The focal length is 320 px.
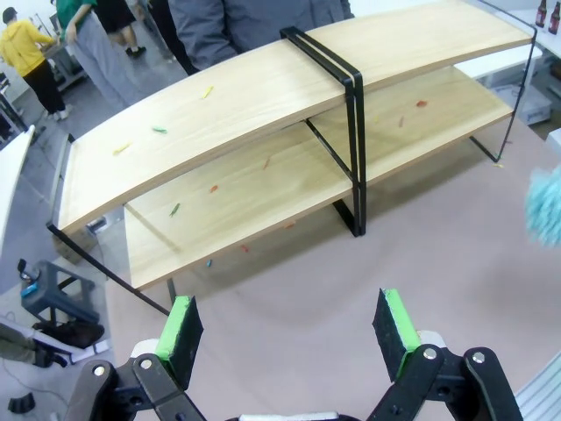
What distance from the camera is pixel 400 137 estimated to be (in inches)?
20.96

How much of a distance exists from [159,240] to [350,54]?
1.391 feet

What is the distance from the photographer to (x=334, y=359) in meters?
0.507

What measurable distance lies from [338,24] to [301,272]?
460 mm

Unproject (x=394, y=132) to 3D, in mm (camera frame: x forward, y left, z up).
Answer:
(542, -206, 152)

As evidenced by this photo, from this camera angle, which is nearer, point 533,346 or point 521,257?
point 533,346

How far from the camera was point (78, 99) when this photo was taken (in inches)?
130.84

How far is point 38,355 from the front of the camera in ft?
4.559

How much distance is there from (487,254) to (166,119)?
61.9cm

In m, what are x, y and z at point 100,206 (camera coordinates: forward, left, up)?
(0.341, 0.217, 0.011)

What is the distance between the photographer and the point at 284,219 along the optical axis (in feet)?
1.625

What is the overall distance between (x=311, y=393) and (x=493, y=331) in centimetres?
34.6

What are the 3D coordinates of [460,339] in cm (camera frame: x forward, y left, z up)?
(46.8, -31.6, -21.9)

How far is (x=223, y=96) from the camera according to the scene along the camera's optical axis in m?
0.401

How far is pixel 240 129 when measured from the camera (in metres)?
0.355

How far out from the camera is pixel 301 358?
519mm

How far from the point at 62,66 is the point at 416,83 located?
469.2cm

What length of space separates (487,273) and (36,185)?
3.473 metres

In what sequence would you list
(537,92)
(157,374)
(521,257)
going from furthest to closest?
(537,92) > (521,257) > (157,374)

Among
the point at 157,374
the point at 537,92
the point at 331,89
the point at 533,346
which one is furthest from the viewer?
the point at 537,92

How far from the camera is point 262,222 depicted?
499 millimetres

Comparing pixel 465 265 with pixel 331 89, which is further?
pixel 465 265

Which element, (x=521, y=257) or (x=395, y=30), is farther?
(x=521, y=257)
